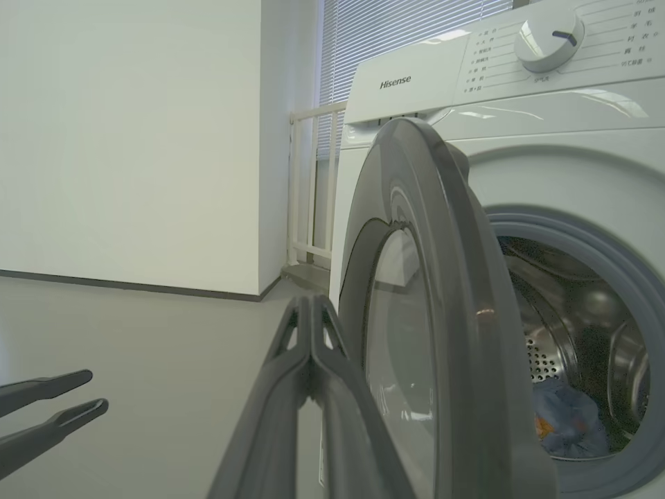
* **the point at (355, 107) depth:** 35.9 cm.
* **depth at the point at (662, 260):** 26.8 cm.
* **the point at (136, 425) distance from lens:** 77.9 cm.
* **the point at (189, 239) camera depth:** 155.6 cm.
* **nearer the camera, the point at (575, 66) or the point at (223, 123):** The point at (575, 66).
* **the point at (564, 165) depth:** 28.9 cm.
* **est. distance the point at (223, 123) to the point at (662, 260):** 144.3 cm.
